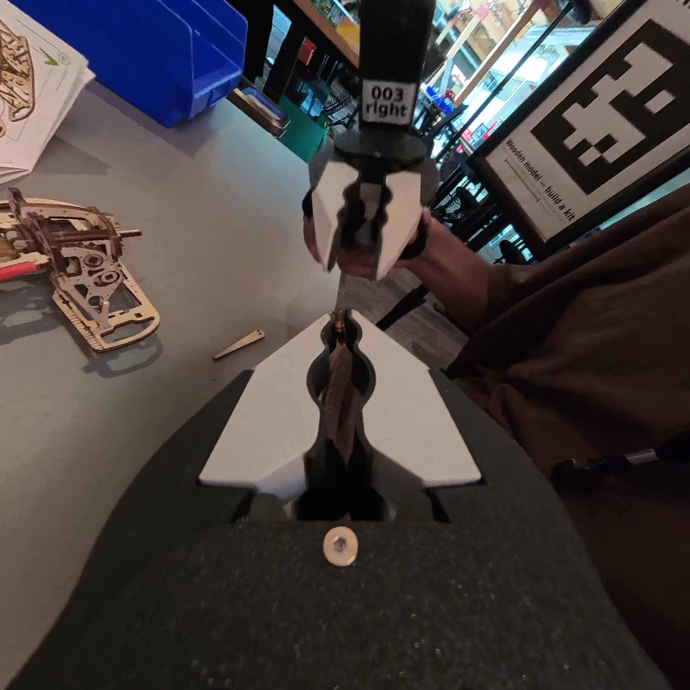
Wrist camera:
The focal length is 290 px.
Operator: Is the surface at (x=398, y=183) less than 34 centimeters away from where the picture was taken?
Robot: Yep.
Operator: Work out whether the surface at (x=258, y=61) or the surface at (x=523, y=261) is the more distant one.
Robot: The surface at (x=523, y=261).
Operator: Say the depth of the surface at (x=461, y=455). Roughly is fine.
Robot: 7 centimeters.
